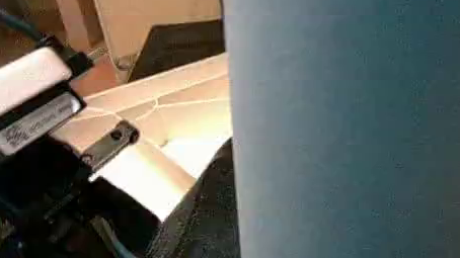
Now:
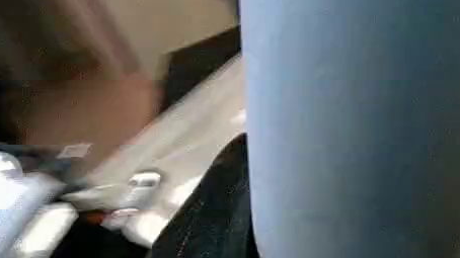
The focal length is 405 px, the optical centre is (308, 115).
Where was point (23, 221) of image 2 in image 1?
out of view
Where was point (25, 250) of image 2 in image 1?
out of view
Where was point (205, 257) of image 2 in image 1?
on the gripper
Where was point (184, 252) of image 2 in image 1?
on the gripper
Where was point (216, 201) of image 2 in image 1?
on the gripper
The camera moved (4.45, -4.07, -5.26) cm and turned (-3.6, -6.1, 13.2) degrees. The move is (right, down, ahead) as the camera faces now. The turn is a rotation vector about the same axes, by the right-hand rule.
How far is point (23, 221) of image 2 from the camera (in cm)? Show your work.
Match in image 1: out of view, so can't triangulate
Estimated depth ≈ 25.4 cm
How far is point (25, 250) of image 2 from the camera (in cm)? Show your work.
Match in image 1: out of view, so can't triangulate
Estimated depth ≈ 24.8 cm
